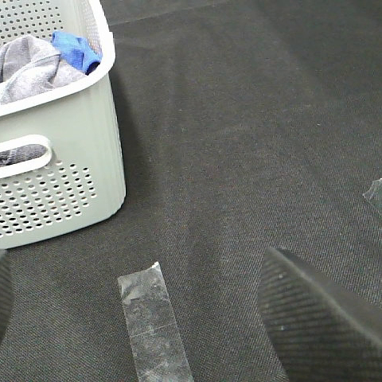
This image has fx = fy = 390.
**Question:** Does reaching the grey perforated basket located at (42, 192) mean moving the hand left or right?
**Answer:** left

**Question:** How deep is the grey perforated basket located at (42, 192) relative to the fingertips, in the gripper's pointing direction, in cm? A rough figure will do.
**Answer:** 23

